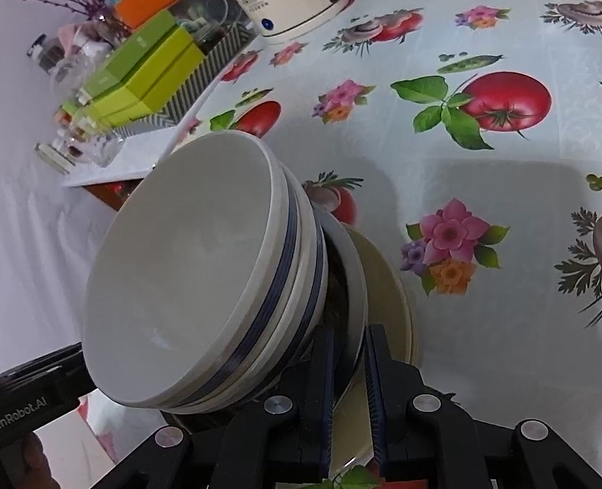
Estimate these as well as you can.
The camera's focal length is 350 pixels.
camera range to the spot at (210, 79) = 20.3 inches.
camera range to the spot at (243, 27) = 20.8 inches.
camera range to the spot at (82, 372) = 5.0 inches.
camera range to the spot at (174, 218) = 6.4 inches.
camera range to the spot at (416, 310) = 6.8 inches.
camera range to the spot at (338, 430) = 5.2 inches.
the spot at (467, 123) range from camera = 8.2 inches.
